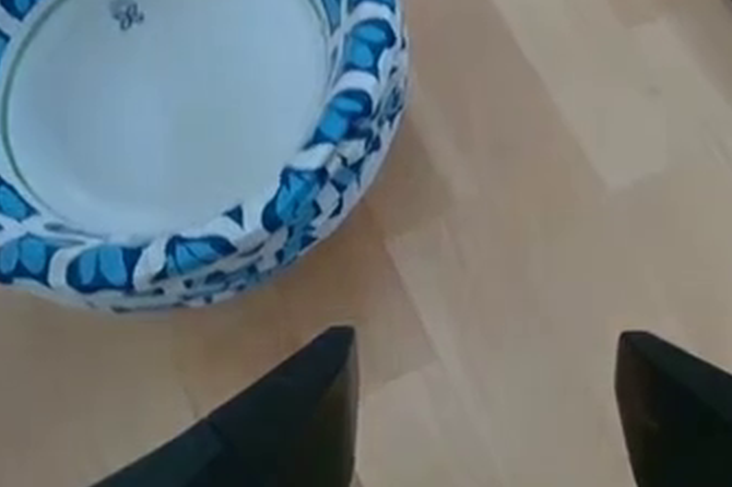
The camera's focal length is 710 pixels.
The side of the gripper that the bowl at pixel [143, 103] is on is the left.
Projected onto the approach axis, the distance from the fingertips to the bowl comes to 182 millimetres.
